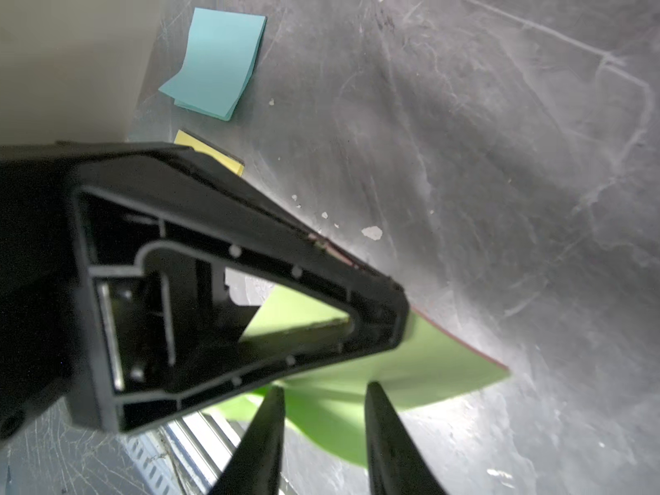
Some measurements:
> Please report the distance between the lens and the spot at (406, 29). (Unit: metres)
0.169 metres or so.
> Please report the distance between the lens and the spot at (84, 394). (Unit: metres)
0.065 metres or so.
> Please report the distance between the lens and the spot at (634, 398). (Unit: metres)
0.142 metres or so.
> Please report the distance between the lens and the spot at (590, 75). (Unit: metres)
0.141 metres or so.
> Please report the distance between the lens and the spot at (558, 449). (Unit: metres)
0.155 metres or so.
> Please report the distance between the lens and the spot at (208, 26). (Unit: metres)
0.222 metres or so.
